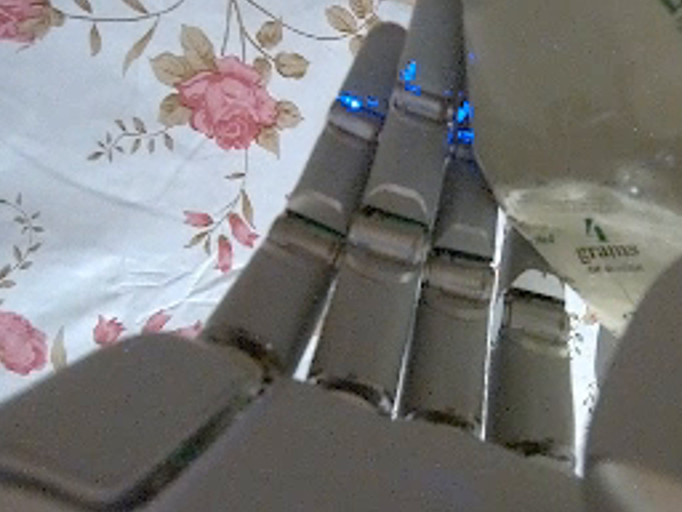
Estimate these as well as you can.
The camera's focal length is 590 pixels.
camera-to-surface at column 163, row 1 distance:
15.6 in
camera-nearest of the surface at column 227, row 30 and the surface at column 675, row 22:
the surface at column 675, row 22
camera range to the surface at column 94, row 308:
16.1 in
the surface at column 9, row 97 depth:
15.6 in
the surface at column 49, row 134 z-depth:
15.8 in
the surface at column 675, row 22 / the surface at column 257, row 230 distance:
13.5 in
